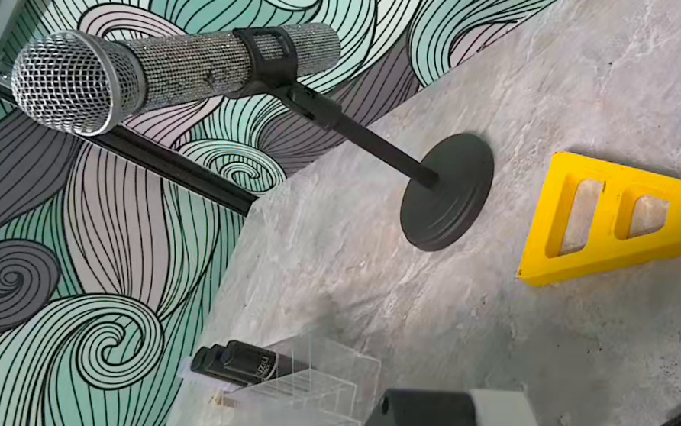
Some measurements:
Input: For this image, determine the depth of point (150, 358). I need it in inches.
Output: approximately 34.4 inches
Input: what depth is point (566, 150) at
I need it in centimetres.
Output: approximately 33.2 centimetres
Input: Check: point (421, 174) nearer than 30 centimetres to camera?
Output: no
